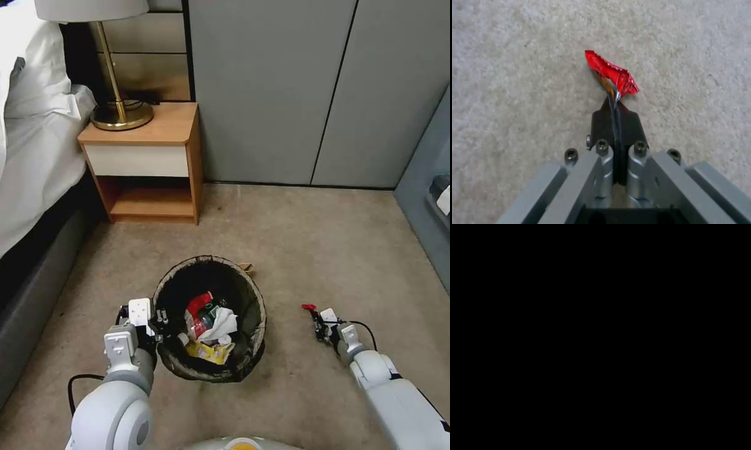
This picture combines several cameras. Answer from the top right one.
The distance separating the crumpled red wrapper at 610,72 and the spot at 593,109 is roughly 2.8 cm.
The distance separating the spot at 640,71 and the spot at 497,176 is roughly 13.3 cm.
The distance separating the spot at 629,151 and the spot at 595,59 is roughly 7.0 cm.
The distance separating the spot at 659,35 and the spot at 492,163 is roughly 18.1 cm.
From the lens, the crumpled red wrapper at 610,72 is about 13.1 cm away.
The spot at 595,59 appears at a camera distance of 13.3 cm.
